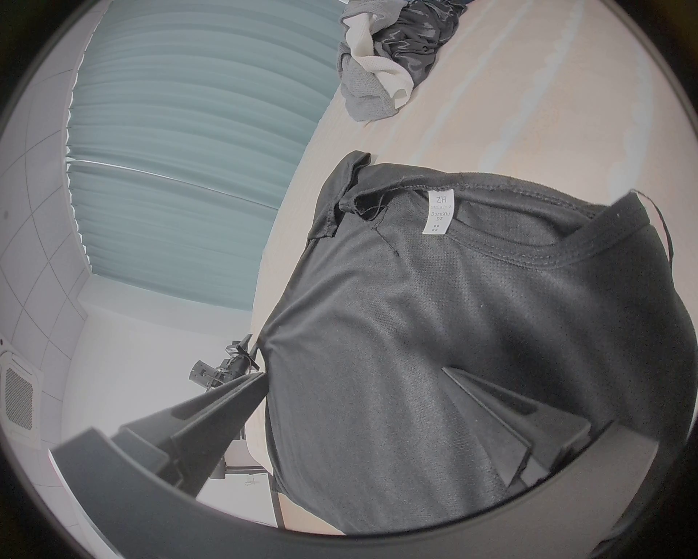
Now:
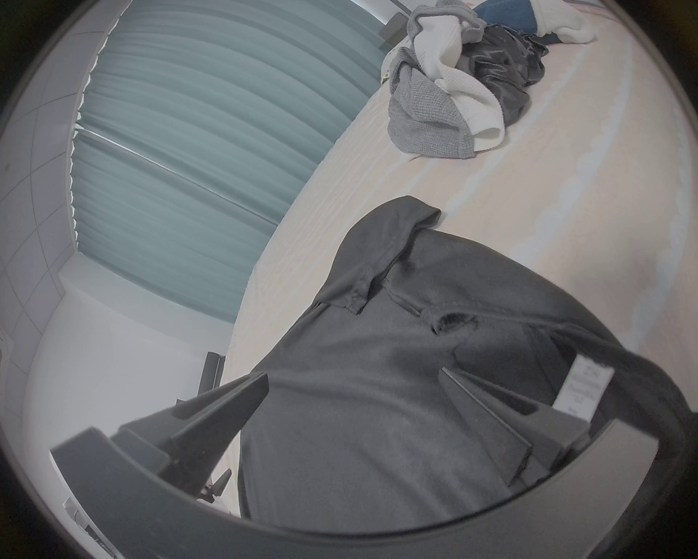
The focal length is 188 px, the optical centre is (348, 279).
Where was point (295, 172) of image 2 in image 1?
[286, 157]
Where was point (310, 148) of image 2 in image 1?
[297, 132]
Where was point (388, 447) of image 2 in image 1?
[350, 303]
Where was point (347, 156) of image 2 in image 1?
[327, 133]
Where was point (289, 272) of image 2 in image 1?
[291, 237]
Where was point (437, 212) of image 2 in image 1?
[368, 155]
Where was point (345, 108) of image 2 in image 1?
[323, 90]
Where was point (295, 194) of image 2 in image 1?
[289, 177]
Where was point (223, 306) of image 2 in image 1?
[240, 296]
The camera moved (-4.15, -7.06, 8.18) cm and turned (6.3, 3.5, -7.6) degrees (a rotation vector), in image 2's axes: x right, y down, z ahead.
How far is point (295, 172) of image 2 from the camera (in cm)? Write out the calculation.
Same point in image 1: (286, 157)
Lens distortion: too large to triangulate
Depth by eye: about 125.8 cm
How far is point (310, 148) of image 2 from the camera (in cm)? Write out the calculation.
Same point in image 1: (297, 132)
Lens distortion: too large to triangulate
Depth by eye: about 115.4 cm
